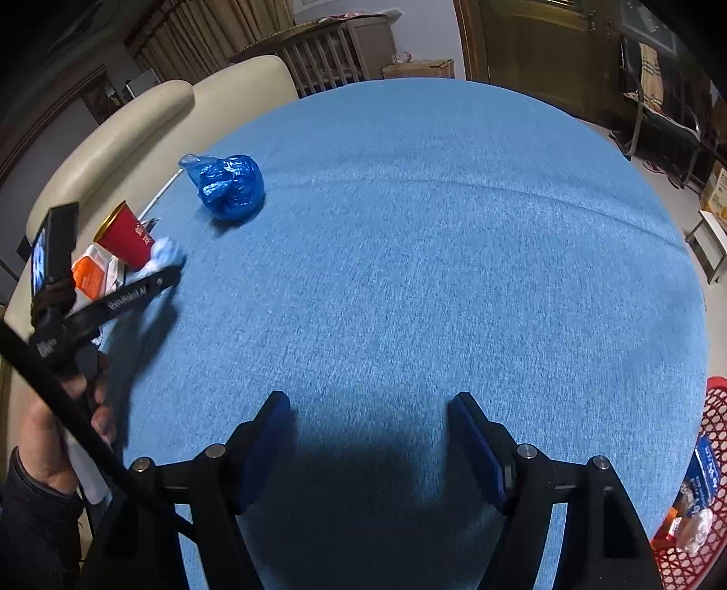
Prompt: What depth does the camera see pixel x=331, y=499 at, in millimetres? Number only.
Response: 115

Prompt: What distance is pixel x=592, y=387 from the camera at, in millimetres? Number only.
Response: 104

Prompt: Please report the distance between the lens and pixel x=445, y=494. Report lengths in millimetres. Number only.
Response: 104

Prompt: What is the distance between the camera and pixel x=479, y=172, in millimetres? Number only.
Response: 199

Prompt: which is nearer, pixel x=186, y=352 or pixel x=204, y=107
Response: pixel x=186, y=352

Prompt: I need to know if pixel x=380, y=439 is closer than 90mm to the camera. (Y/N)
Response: N

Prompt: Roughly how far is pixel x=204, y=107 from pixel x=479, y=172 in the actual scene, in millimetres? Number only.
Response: 710

